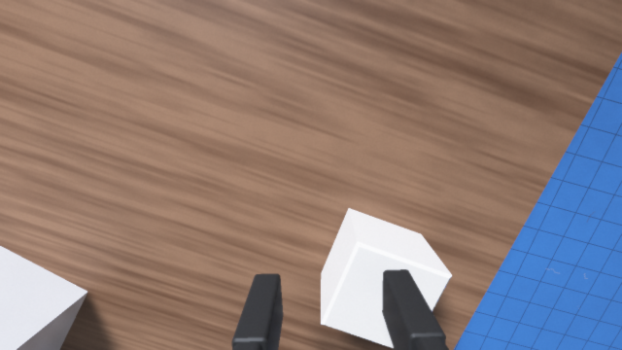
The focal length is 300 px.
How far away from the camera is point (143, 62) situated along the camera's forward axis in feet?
0.407

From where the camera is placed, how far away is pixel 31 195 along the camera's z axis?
14.0 centimetres

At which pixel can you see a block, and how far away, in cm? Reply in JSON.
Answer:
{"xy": [362, 274], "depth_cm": 10.4}

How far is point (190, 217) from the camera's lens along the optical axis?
0.458 feet

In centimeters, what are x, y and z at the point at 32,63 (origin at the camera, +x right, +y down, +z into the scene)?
(-11.8, -4.7, 12.6)

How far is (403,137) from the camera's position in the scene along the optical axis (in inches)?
5.01

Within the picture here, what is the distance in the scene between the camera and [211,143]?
131 mm

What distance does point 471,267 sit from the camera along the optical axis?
0.140 metres

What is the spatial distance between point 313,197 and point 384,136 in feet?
0.135

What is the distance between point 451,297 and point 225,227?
11.4 centimetres

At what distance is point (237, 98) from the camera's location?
0.126 metres

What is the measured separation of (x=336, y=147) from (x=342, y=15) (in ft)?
0.172

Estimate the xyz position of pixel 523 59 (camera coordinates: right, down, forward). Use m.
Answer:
(0.085, -0.046, 0.119)

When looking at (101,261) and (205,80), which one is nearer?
(205,80)

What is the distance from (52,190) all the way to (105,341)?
0.277 feet

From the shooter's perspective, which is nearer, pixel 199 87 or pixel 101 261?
pixel 199 87

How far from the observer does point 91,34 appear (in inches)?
4.81
